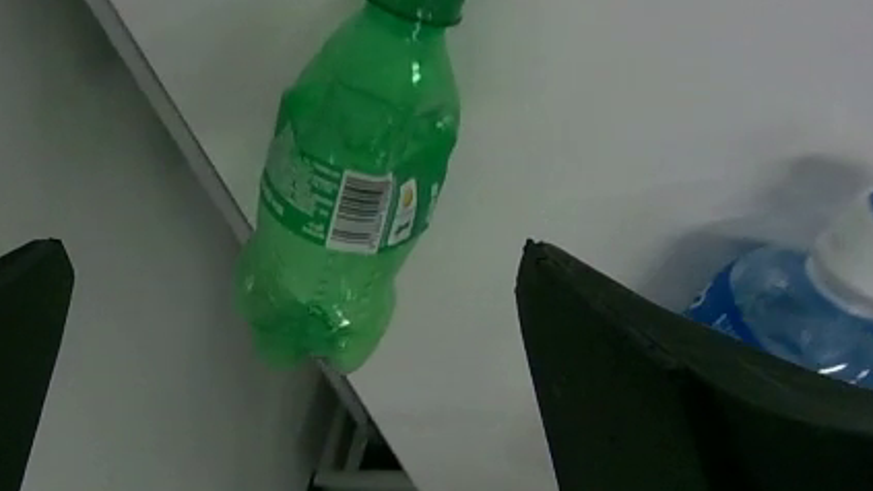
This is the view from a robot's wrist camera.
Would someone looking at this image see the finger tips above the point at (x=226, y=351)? yes
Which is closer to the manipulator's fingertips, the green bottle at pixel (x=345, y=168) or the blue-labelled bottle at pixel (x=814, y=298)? green bottle
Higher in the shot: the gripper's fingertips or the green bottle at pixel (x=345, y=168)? the green bottle at pixel (x=345, y=168)
